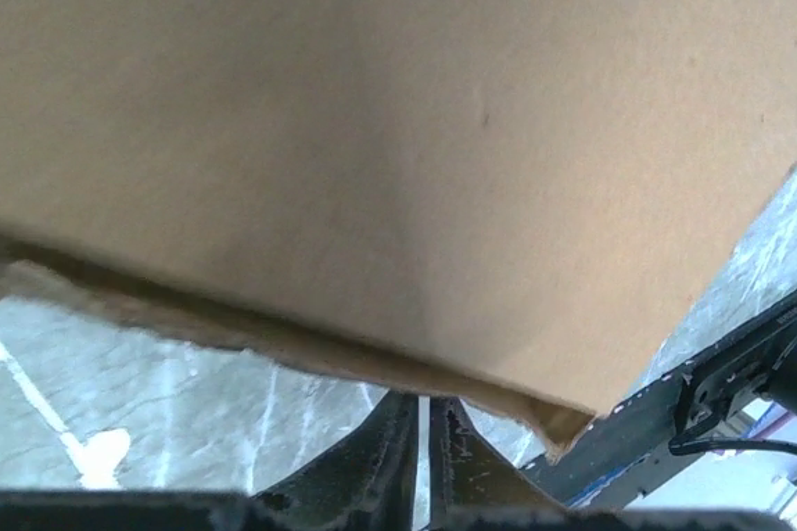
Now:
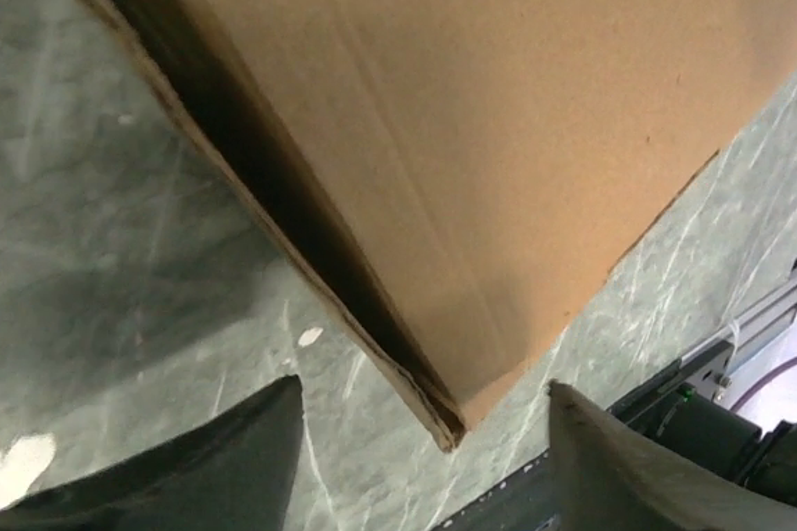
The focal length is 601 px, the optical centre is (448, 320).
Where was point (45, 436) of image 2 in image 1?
[117, 430]
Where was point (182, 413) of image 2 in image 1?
[240, 399]
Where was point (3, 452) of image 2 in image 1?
[82, 445]
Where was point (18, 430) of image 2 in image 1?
[91, 427]
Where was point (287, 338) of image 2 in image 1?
hidden
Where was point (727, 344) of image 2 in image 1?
out of view
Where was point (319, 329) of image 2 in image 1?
hidden
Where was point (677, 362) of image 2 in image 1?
out of view
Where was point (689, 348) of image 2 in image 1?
out of view
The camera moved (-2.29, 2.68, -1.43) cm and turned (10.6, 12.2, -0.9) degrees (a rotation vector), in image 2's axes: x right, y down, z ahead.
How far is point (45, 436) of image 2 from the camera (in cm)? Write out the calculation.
In image 1: (117, 430)
Lens distortion: small
Corrected for the turn = (117, 430) rotated by (-10.6, -12.2, 0.9) degrees = (-107, 573)
Parallax in x = -107 - 45 = -152 px
Pixels from centre = -107 - 448 = -555 px
Depth = (focal length × move right - pixels from centre × move ahead) / parallax = (601 × (-2.29) - (-555) × (-1.43)) / (-152) = (-1376.29 - 793.65) / (-152) = -2169.94 / (-152) = 14.3 cm
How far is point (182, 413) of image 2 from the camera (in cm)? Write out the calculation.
In image 1: (240, 399)
Lens distortion: small
Corrected for the turn = (240, 399) rotated by (-10.6, -12.2, 0.9) degrees = (66, 527)
Parallax in x = 66 - 182 = -116 px
Pixels from centre = 66 - 448 = -382 px
Depth = (focal length × move right - pixels from centre × move ahead) / parallax = (601 × (-2.29) - (-382) × (-1.43)) / (-116) = (-1376.29 - 546.26) / (-116) = -1922.55 / (-116) = 16.6 cm
